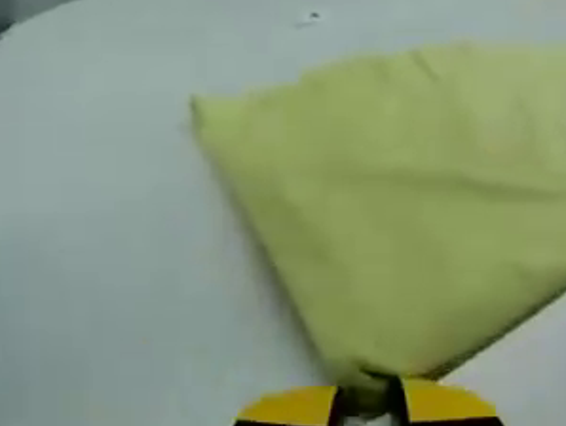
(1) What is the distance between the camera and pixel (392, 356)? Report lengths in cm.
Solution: About 12.4 cm.
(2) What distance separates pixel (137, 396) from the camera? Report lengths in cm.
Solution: About 12.8 cm.
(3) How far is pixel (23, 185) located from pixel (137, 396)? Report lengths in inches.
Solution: About 7.0 in.
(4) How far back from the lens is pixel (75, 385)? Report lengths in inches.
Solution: About 5.2 in.
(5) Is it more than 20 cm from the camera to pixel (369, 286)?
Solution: No.
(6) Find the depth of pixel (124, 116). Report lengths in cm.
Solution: About 27.5 cm.
